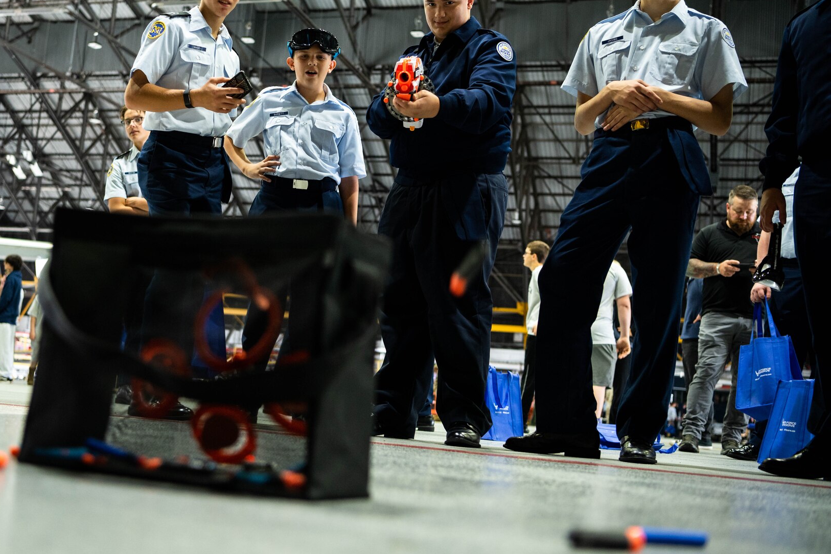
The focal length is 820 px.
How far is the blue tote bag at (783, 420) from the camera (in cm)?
354.3
